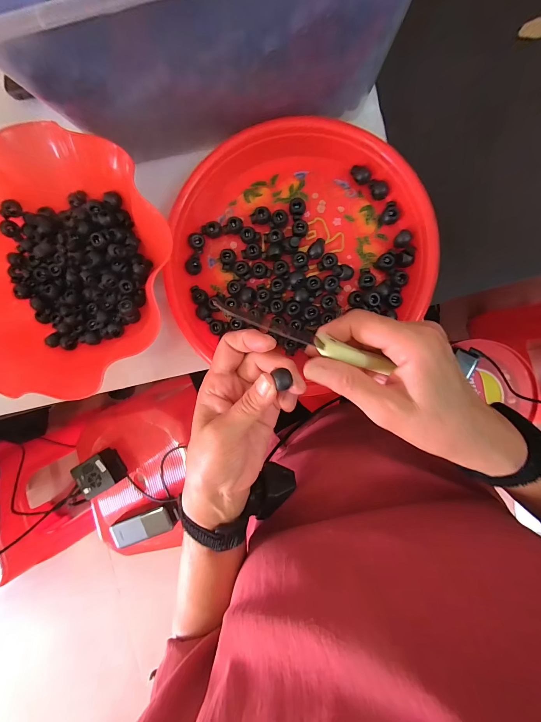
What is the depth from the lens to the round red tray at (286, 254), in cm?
27.5
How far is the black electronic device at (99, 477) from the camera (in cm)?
61.9
